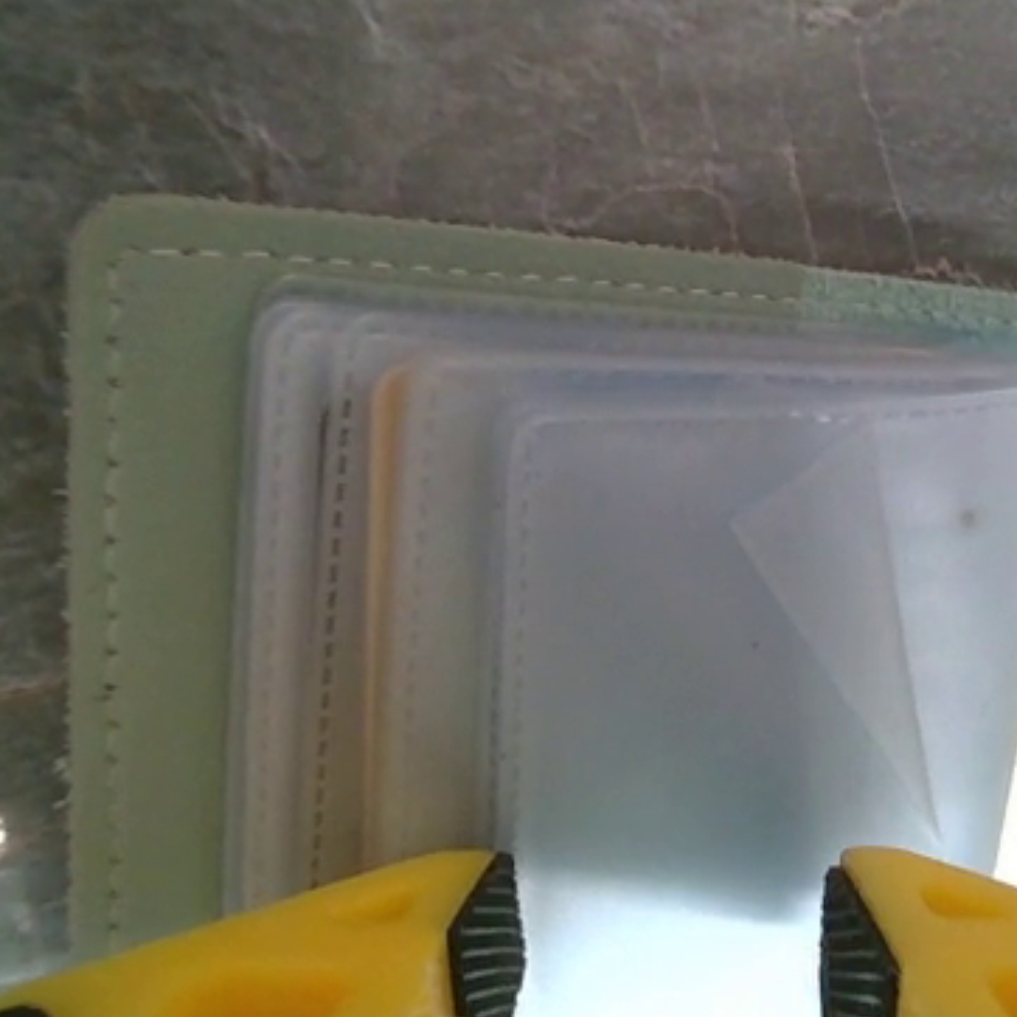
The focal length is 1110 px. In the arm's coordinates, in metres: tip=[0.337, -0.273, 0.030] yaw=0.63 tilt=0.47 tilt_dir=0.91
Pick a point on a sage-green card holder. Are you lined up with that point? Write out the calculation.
Sage-green card holder: at (172, 276)
Going straight down, the gripper lands at: (608, 820)
Error right in the picture ≈ -0.030 m
Error up in the picture ≈ 0.053 m
Picture right, in the arm's axes = (cos(yaw), sin(yaw)) = (cos(0.63), sin(0.63)) = (0.808, 0.589)
Picture up, in the arm's axes = (-sin(yaw), cos(yaw)) = (-0.589, 0.808)
Move = error right * picture right + error up * picture up = -0.030 * (0.808, 0.589) + 0.053 * (-0.589, 0.808) = (-0.055, 0.025) m
Goal = tip + move = (0.337, -0.273) + (-0.055, 0.025) = (0.282, -0.248) m
Distance to move = sqrt((-0.055)^2 + 0.025^2) = 0.060 m
Lined up (within 0.02 m)? 0.060 >= 0.02, so no
